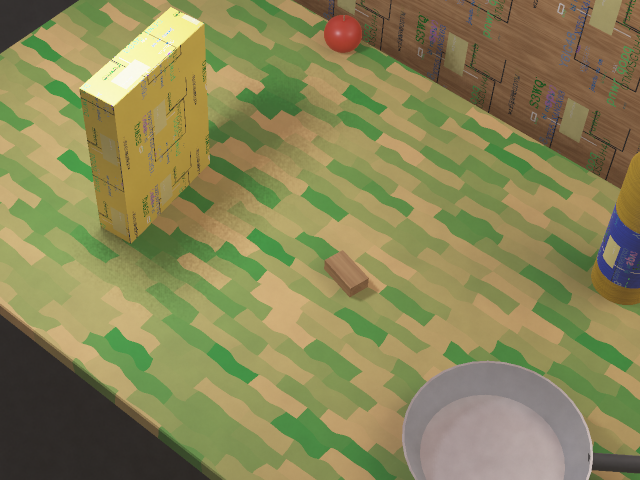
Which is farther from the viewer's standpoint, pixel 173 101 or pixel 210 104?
pixel 210 104

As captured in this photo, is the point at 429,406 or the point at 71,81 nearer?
the point at 429,406

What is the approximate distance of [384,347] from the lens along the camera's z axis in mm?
1681

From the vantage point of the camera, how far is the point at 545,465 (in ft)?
5.164

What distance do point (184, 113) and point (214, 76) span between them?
0.918 ft

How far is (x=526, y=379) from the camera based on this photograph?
1.618 meters

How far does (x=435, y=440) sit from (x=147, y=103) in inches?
22.78

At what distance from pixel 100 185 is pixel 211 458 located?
0.416 m

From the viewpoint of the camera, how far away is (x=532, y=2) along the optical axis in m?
2.101

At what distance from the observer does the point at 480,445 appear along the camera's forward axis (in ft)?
5.210

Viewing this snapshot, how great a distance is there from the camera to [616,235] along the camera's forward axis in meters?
1.658

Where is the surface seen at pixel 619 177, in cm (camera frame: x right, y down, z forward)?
(54.0, -11.3, 222.2)

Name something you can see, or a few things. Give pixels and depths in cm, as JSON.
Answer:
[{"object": "box", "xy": [148, 123], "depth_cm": 165.2}]

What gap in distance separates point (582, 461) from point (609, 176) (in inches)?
32.17

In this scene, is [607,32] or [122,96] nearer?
[122,96]

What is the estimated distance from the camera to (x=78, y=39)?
2.034m

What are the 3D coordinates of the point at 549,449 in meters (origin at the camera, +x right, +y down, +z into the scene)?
(0.296, 0.270, 1.589)

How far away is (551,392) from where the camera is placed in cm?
160.4
